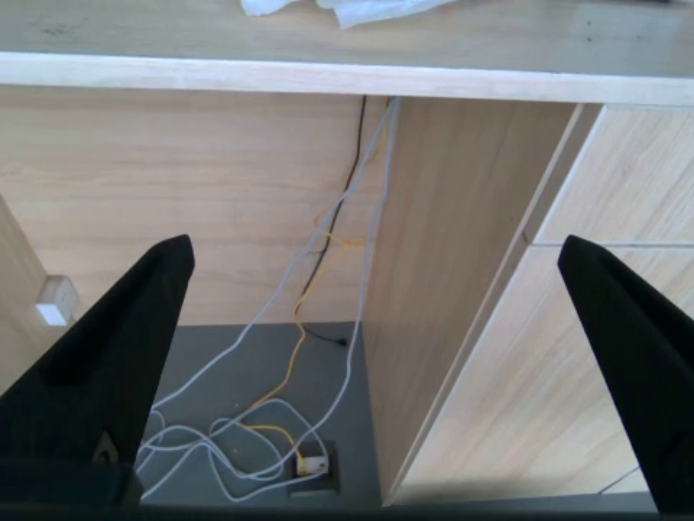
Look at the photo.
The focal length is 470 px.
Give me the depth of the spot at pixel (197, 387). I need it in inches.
47.5 in, roughly.
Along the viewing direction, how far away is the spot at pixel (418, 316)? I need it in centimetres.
Looks like 76.2 cm.
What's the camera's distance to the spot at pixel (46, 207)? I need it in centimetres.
Looks like 100.1 cm.
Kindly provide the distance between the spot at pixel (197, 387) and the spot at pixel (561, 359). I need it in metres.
It's about 0.918 m.
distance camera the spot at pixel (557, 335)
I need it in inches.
Depth: 20.9 in.
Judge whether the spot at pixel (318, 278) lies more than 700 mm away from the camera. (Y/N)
Y
